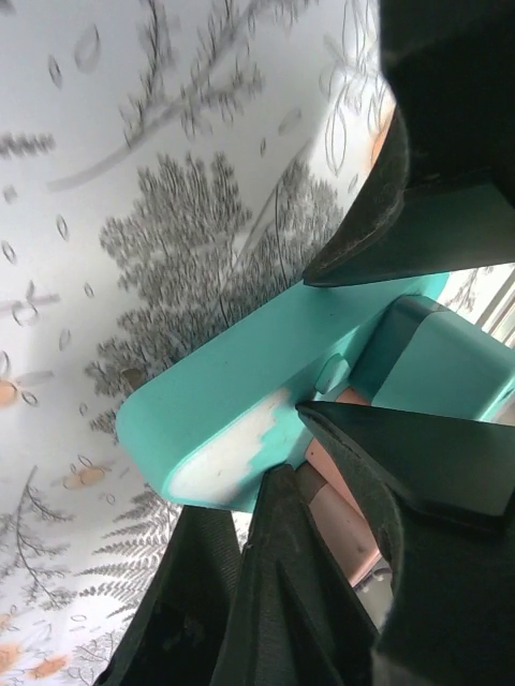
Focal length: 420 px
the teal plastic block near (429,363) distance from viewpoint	14.0 centimetres
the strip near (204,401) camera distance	12.8 centimetres
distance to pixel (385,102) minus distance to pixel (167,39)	3.9 centimetres
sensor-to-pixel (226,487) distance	15.1 centimetres
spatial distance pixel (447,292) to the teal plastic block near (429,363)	10.6 centimetres
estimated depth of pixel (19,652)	24.0 centimetres
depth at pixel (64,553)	20.5 centimetres
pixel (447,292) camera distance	22.9 centimetres
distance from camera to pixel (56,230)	11.7 centimetres
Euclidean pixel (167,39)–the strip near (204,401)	9.6 centimetres
